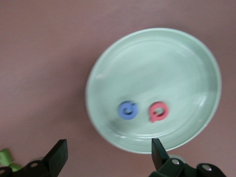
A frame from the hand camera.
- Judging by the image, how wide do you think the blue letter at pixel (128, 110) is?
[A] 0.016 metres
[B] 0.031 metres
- B
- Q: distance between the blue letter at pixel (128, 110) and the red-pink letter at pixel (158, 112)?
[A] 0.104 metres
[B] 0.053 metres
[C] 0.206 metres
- B
